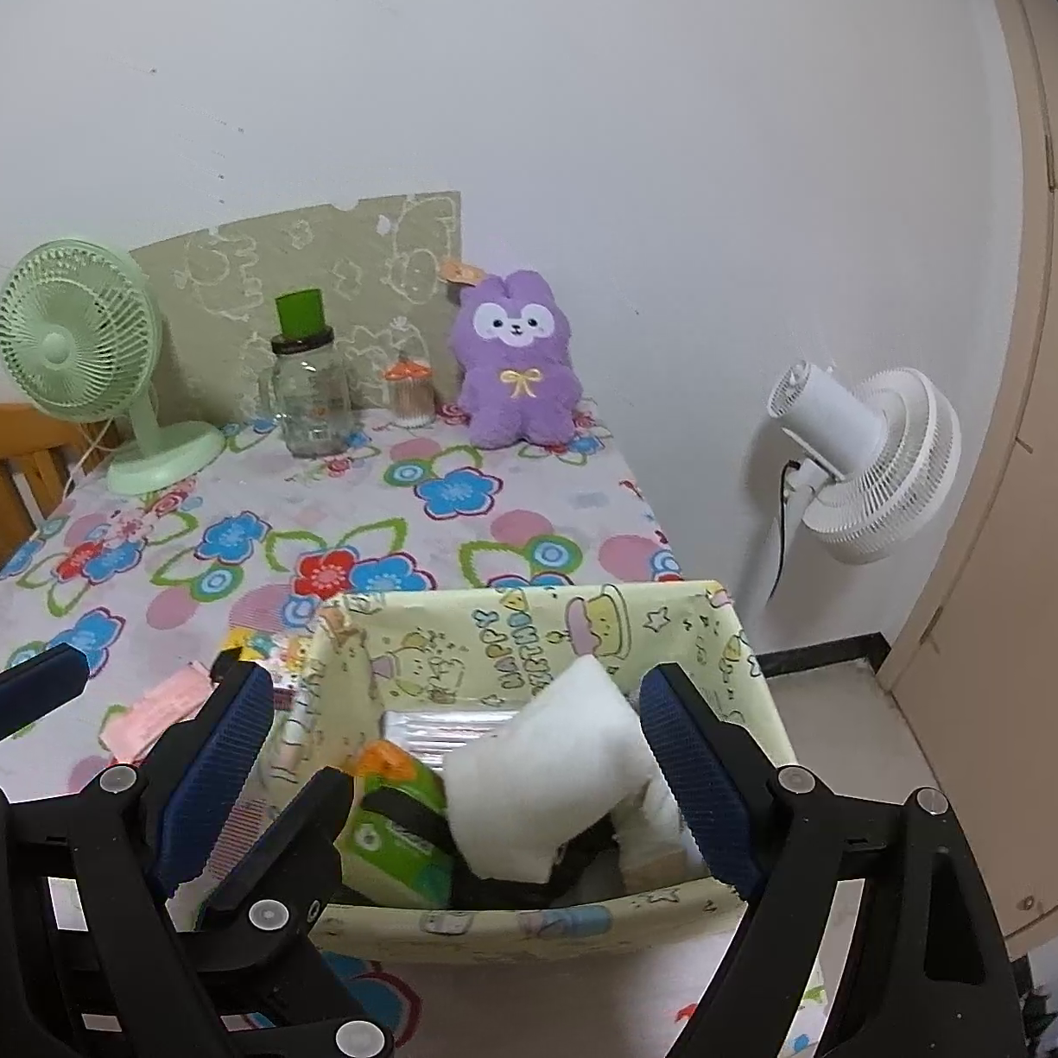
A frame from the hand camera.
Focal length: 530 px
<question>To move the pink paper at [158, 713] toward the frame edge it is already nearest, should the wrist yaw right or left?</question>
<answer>right</answer>
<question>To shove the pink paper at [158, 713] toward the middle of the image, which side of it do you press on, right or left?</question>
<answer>left</answer>
